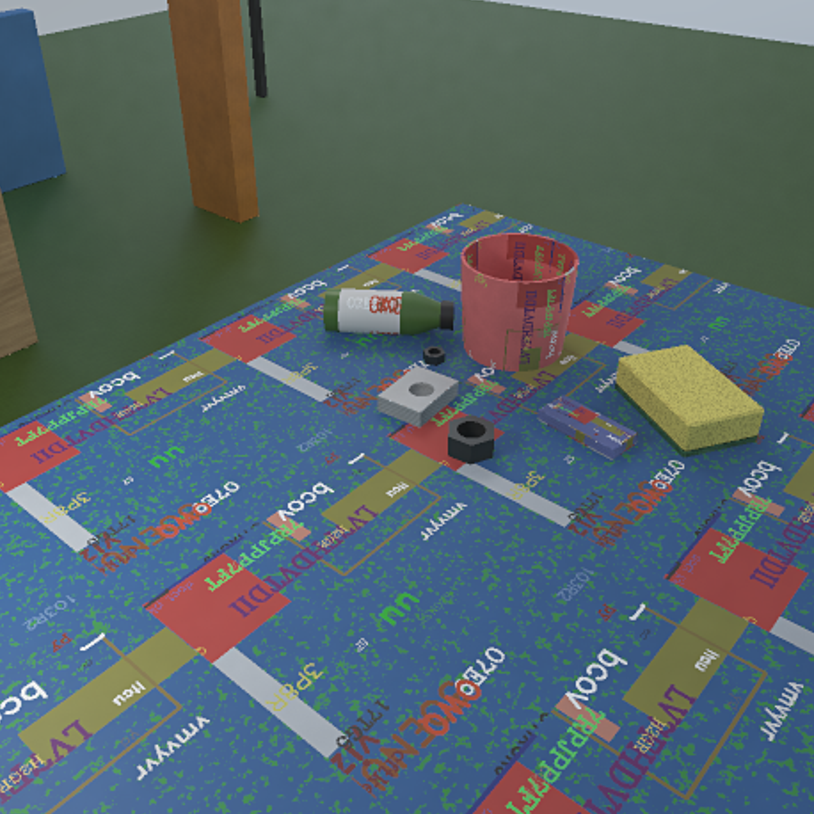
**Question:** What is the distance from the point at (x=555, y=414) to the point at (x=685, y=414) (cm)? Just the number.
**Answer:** 10.8

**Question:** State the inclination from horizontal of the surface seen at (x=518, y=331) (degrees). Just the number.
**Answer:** 86

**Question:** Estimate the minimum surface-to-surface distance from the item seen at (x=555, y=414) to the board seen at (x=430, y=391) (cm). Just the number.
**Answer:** 7.9

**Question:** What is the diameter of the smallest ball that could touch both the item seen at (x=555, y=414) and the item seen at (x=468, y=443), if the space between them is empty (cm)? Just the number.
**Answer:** 5.4

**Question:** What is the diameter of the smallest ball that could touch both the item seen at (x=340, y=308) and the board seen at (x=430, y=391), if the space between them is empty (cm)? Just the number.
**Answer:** 6.8

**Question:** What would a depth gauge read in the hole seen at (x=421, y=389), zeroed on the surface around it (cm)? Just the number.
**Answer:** 0.8

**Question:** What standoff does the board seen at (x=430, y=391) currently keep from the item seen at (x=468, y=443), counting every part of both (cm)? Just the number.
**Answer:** 3.0

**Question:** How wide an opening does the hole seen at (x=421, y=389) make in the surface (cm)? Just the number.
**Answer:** 2.3

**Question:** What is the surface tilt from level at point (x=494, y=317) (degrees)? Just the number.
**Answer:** 86

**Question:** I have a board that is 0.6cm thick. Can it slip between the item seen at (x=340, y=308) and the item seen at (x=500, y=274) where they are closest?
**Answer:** Yes.

